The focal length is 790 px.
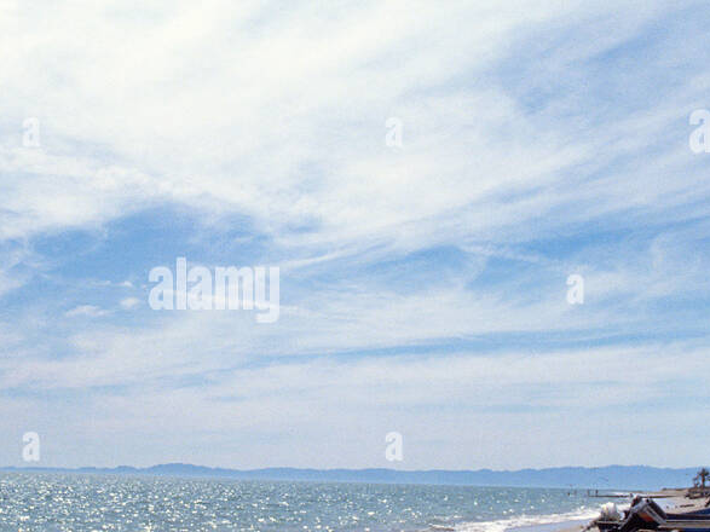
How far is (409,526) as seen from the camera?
71.2 meters

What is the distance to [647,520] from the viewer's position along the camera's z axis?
3748 cm

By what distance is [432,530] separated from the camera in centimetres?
6707

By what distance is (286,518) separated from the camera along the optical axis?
74.9 metres

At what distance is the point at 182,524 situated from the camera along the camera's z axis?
59.2 metres
